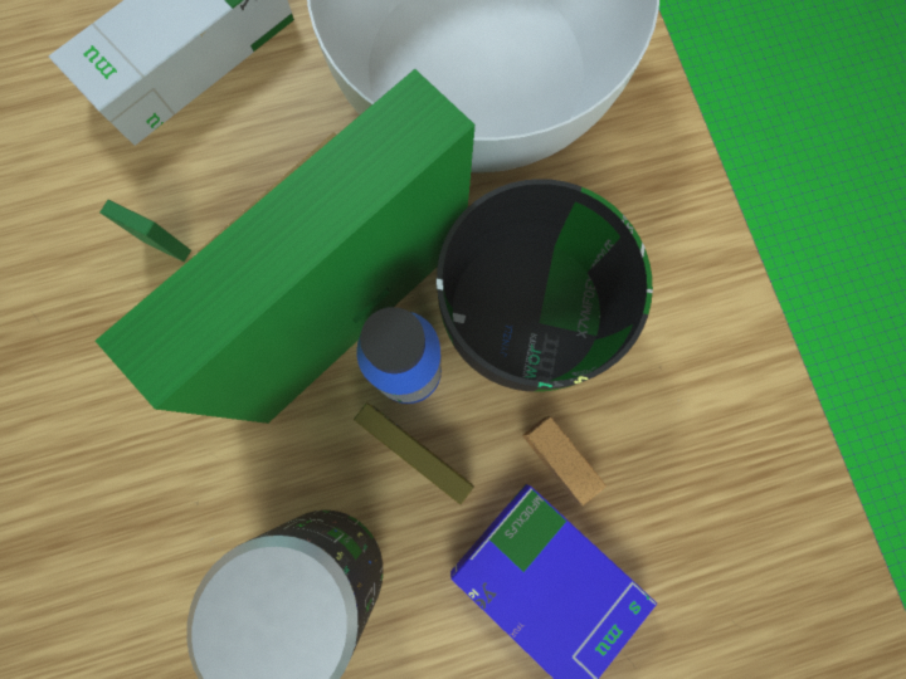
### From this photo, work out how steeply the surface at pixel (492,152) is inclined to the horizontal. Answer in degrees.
87 deg

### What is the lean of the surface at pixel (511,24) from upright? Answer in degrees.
90 deg

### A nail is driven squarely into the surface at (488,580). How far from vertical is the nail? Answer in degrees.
0 deg

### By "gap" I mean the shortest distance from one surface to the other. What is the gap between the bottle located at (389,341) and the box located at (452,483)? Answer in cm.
1 cm

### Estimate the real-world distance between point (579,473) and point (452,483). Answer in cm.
8 cm

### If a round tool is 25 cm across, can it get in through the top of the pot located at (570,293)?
no

